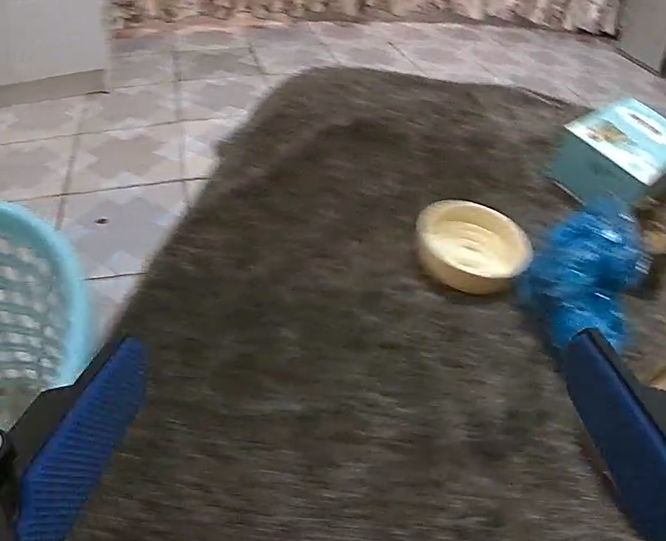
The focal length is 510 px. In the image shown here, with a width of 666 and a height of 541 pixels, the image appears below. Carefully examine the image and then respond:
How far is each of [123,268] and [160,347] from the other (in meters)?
0.805

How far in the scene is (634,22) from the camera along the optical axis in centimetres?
226.4

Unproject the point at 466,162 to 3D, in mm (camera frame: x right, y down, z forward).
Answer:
(96, -76, 354)

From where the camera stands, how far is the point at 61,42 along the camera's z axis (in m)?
1.348

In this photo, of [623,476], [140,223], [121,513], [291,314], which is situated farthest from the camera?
[140,223]

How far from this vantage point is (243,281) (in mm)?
262

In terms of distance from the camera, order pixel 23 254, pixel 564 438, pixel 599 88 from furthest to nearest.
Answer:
pixel 599 88
pixel 23 254
pixel 564 438

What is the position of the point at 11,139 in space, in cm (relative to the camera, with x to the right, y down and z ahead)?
(-94.9, -34.7, 126.0)

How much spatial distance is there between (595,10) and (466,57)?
3.796 feet

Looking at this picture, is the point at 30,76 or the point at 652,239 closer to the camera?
the point at 652,239

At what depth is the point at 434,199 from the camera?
0.324 metres

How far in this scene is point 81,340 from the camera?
0.732 ft

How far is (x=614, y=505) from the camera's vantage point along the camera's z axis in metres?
0.182

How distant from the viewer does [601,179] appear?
0.312m

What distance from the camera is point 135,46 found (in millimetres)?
1794

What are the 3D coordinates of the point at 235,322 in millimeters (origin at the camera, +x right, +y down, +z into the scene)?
(-46, 25, 241)

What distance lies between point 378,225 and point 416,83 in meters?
0.205

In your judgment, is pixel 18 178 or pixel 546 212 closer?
pixel 546 212

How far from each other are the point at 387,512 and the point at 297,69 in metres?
1.744

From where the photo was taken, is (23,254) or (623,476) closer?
(623,476)

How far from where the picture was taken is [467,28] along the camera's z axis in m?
2.286

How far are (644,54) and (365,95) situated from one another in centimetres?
268.8

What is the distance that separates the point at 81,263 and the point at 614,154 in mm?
954
